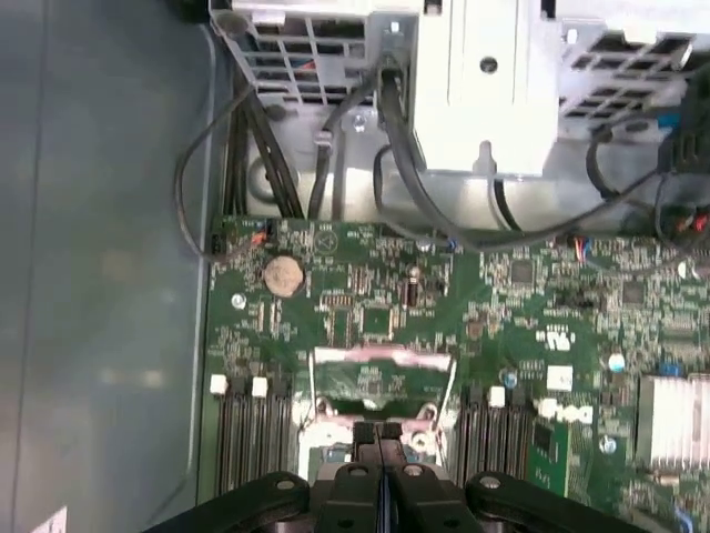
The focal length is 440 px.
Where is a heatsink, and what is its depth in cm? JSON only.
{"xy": [676, 418], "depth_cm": 21.5}
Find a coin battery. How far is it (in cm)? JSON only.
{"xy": [282, 275], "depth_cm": 22.3}
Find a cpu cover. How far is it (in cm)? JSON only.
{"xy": [383, 356], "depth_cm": 22.8}
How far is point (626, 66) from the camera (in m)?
0.177
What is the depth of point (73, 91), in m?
0.117
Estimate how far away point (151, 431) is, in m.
0.181
